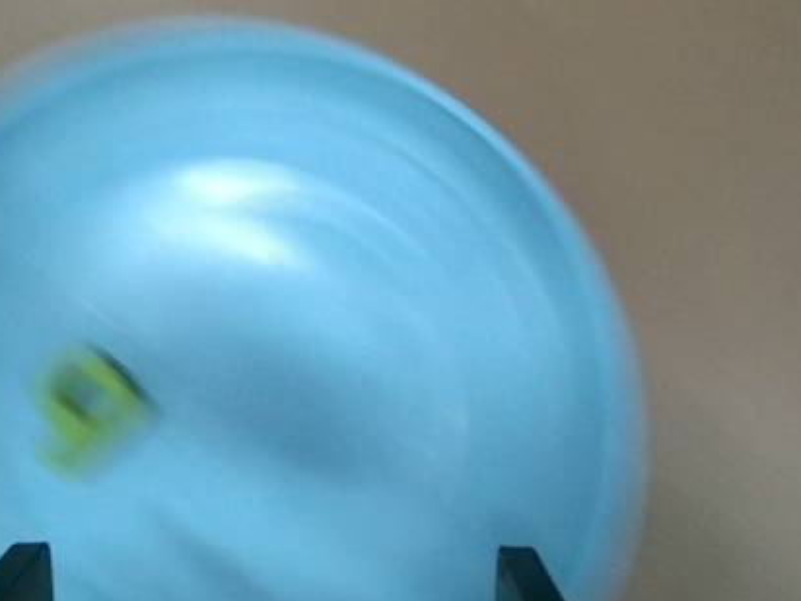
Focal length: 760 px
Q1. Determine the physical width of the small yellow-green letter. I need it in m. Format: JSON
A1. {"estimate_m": 0.026}

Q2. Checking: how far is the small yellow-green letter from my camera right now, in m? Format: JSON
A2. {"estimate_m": 0.204}

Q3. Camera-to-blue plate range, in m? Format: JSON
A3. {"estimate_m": 0.199}

